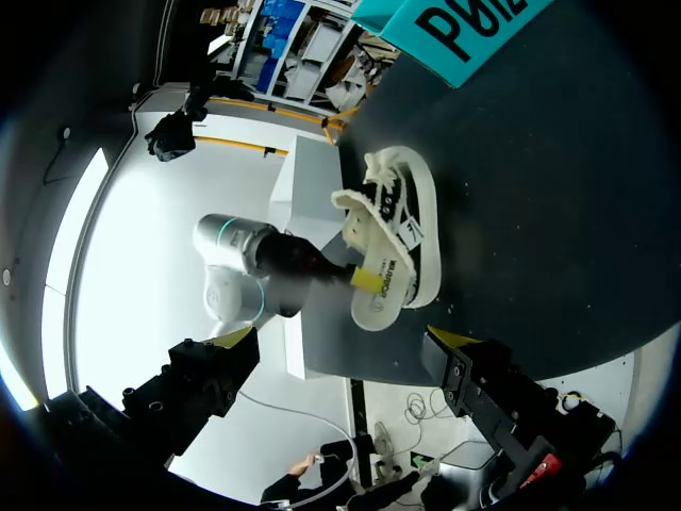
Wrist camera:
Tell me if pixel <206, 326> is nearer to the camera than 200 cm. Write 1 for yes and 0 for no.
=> 1
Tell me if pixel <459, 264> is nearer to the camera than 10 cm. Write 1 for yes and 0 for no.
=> 0
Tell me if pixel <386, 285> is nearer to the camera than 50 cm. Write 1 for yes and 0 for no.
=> 1
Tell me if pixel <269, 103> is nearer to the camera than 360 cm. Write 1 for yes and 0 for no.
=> 1
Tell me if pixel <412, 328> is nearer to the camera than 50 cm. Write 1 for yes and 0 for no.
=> 1
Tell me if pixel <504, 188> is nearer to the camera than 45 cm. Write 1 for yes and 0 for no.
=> 1
